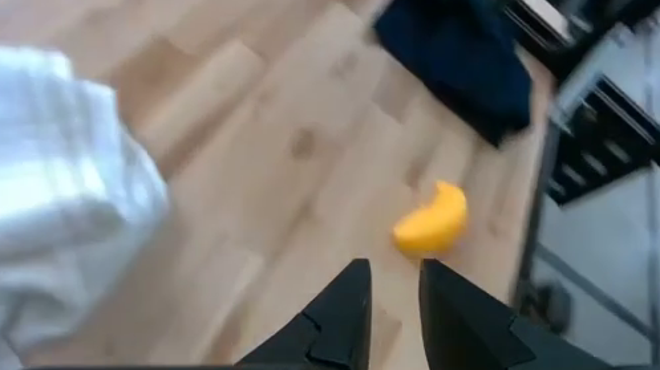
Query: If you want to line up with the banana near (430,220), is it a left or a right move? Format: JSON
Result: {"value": "right"}
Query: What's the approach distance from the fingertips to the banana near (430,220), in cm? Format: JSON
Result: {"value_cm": 26}
